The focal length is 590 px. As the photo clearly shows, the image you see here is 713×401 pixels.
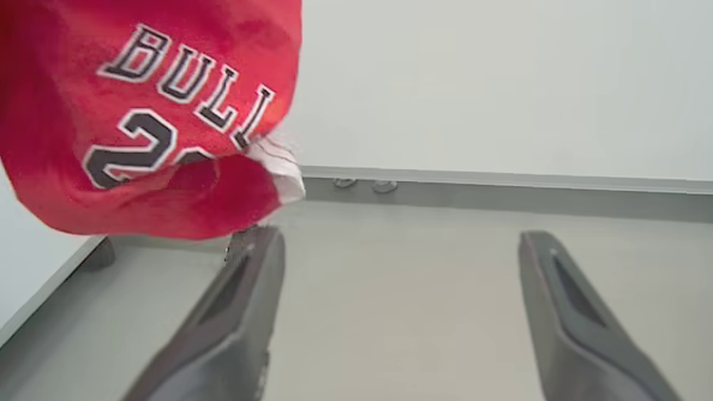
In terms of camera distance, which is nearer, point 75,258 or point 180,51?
point 180,51

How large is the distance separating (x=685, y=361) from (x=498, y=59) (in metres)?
0.385

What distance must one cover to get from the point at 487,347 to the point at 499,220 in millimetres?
223

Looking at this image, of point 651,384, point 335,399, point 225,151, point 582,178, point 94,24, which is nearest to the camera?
point 651,384

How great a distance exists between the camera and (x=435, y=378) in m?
0.638

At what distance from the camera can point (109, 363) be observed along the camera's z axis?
2.458ft

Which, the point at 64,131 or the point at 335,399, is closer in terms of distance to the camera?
the point at 64,131

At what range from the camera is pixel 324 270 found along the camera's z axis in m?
0.809

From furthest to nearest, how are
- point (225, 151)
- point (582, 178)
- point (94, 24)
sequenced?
point (582, 178) → point (225, 151) → point (94, 24)

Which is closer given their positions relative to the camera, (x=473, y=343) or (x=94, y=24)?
(x=94, y=24)

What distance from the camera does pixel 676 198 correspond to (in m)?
0.791

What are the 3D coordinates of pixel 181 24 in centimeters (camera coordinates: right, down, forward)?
(-5.1, -5.2, 17.5)

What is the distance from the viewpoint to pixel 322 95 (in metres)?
0.792

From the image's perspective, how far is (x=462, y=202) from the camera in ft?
2.853

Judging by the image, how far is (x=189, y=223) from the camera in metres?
0.212

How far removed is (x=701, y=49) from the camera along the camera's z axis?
0.607 metres

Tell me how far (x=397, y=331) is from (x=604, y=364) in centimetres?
63.6

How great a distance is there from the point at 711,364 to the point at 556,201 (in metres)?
0.309

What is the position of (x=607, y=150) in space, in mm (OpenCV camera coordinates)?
(309, -61, 710)

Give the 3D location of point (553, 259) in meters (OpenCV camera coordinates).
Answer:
(0.033, 0.010, 0.097)

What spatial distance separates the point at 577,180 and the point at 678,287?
0.571 ft

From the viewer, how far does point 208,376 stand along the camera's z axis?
0.079 meters

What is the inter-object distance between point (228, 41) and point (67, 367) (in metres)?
0.704
